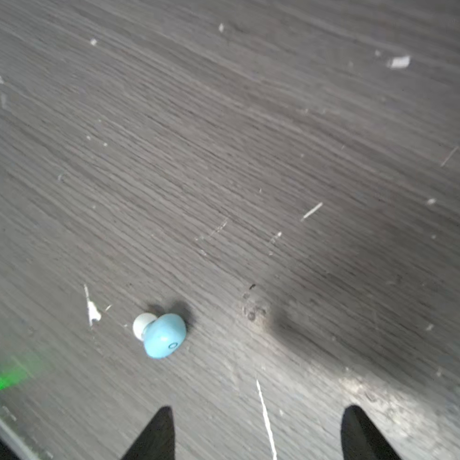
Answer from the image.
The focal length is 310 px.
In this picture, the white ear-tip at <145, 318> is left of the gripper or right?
Left.
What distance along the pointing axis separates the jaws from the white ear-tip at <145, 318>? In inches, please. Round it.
2 inches.
